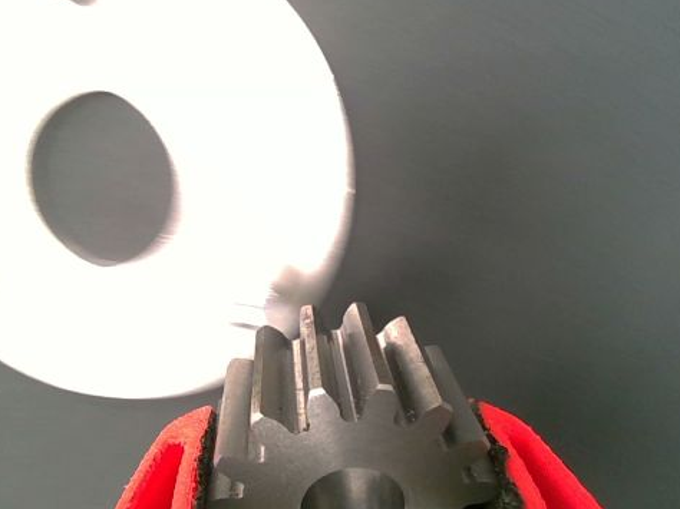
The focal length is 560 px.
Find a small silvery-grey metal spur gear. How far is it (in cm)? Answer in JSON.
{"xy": [353, 446], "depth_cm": 7.5}
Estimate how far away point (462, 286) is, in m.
0.157
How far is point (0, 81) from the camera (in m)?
0.149
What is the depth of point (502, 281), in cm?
15.5
